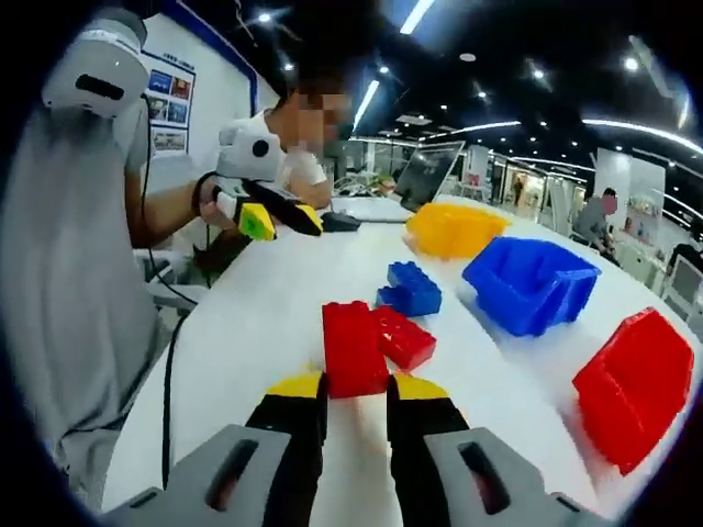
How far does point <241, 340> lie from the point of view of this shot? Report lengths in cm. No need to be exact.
18 centimetres
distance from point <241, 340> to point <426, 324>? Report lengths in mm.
178 millimetres
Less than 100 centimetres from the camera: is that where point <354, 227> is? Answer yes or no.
Yes
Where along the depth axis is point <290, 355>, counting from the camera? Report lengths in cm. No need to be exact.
17 centimetres
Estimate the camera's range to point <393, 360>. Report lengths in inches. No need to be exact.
7 inches
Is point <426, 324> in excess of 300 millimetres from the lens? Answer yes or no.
No
